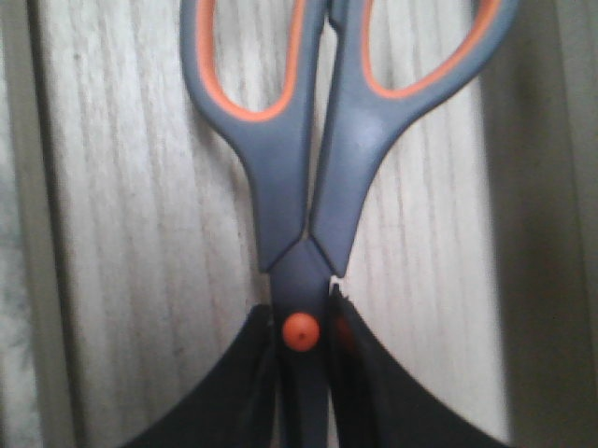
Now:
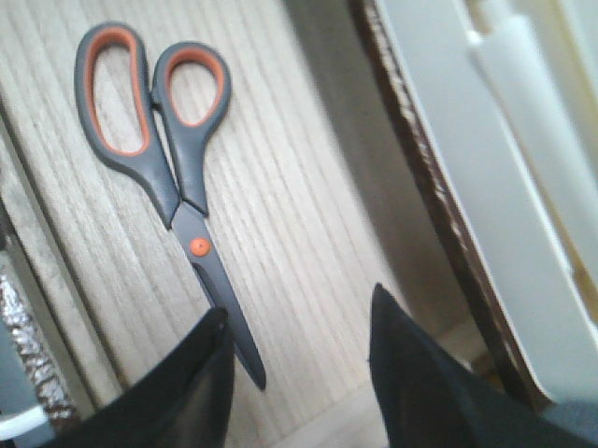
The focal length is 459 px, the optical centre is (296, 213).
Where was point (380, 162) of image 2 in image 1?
[538, 245]
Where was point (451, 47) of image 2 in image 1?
out of view
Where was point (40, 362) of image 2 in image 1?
out of view
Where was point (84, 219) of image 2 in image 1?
[107, 220]
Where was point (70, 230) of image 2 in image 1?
[81, 231]
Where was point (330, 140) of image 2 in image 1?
[482, 194]
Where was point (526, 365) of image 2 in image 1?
out of view
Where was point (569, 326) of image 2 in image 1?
out of view
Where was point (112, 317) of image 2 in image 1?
[103, 382]
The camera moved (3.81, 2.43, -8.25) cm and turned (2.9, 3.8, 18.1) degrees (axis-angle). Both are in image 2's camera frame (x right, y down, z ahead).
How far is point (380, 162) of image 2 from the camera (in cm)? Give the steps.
Match in image 1: (538, 245)
Lens distortion: small
With the camera's turn undone = (538, 245) rotated by (-2.9, -3.8, -18.1) degrees = (503, 197)
Shift in x = 503 - 380 = 123 px
Pixels from centre = 503 - 296 = 207 px
Depth = (focal length · move right - pixels from centre · move ahead) / shift = (459 · 3.81 - 207 · (-8.25)) / 123 = (1748.79 - (-1707.75)) / 123 = 3456.54 / 123 = 28.1 cm
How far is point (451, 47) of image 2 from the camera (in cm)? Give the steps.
Match in image 1: out of view, so can't triangulate
Estimated depth ≈ 17.5 cm
